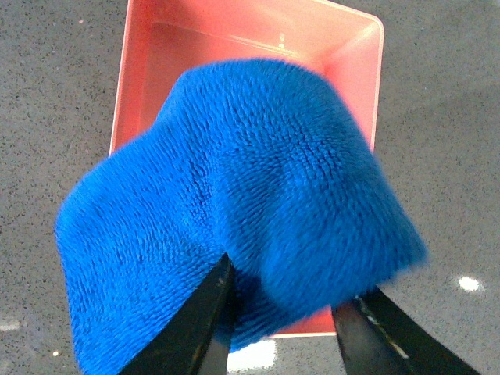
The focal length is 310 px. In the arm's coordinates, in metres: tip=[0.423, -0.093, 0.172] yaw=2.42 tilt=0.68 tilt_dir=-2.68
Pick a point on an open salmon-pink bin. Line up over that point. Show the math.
Open salmon-pink bin: at (250, 39)
Spot straight below the gripper: (274, 261)
Offset right in the picture ≈ 0.061 m (measured in the arm's xy plane; from this camera angle, the point appears left of the landing spot)
Offset up in the picture ≈ 0.224 m
Picture right, in the arm's axes = (cos(yaw), sin(yaw)) = (cos(2.42), sin(2.42)) = (-0.751, 0.661)
Picture up, in the arm's axes = (-sin(yaw), cos(yaw)) = (-0.661, -0.751)
Move = offset right × picture right + offset up × picture up = 0.061 × (-0.751, 0.661) + 0.224 × (-0.661, -0.751) = (-0.194, -0.128) m
Target = tip + move = (0.423, -0.093) + (-0.194, -0.128) = (0.229, -0.221) m
Distance to move = √((-0.194)² + (-0.128)²) = 0.232 m
Lined up before the move (within 0.02 m)? 0.232 ≥ 0.02, so no
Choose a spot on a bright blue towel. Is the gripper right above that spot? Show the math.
Bright blue towel: at (235, 211)
Spot straight below the gripper: (274, 261)
Offset right in the picture ≈ -0.015 m
Offset up in the picture ≈ 0.015 m
Picture right, in the arm's axes = (cos(yaw), sin(yaw)) = (cos(2.42), sin(2.42)) = (-0.751, 0.661)
Picture up, in the arm's axes = (-sin(yaw), cos(yaw)) = (-0.661, -0.751)
Move = offset right × picture right + offset up × picture up = -0.015 × (-0.751, 0.661) + 0.015 × (-0.661, -0.751) = (0.001, -0.021) m
Target = tip + move = (0.423, -0.093) + (0.001, -0.021) = (0.424, -0.114) m
Distance to move = √(0.001² + (-0.021)²) = 0.021 m
Lined up (within 0.02 m)? 0.021 ≥ 0.02, so no
